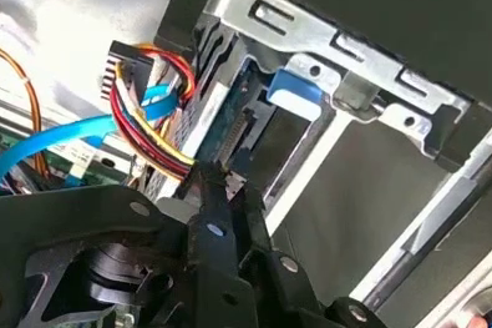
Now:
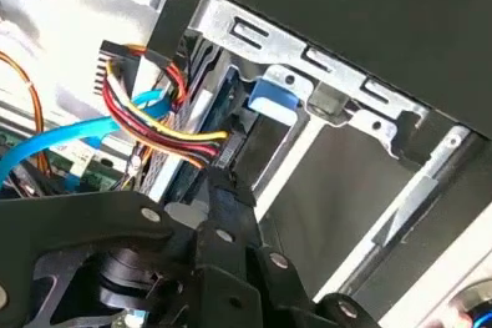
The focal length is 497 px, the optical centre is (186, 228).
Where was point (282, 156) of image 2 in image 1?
[303, 155]
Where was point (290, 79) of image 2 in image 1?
[316, 69]
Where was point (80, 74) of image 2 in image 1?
[81, 70]
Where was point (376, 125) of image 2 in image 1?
[409, 121]
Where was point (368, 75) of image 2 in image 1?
[404, 64]
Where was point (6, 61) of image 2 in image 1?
[1, 56]
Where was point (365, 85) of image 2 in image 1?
[401, 76]
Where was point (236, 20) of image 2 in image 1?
[257, 2]
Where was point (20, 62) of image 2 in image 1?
[16, 57]
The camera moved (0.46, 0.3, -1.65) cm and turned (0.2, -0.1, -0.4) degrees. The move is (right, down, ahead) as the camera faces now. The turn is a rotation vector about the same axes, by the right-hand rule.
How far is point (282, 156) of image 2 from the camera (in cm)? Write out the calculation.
Match in image 1: (303, 155)
Lens distortion: small
With the camera's turn undone = (303, 155) rotated by (-0.2, 0.1, 0.4) degrees = (304, 158)
Parallax in x = 304 − 282 = 22 px
Pixels from centre = 304 − 186 = 118 px
Depth = (focal length × move right − pixels from centre × move ahead) / parallax = (497 × 0.46 − 118 × (-1.65)) / 22 = (228.62 − (-194.7)) / 22 = 423.32 / 22 = 19.2 cm
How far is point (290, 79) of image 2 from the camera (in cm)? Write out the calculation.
Match in image 1: (316, 69)
Lens distortion: small
With the camera's turn undone = (316, 69) rotated by (-0.2, 0.1, 0.4) degrees = (318, 72)
Parallax in x = 318 − 290 = 28 px
Pixels from centre = 318 − 186 = 132 px
Depth = (focal length × move right − pixels from centre × move ahead) / parallax = (497 × 0.46 − 132 × (-1.65)) / 28 = (228.62 − (-217.8)) / 28 = 446.42 / 28 = 15.9 cm
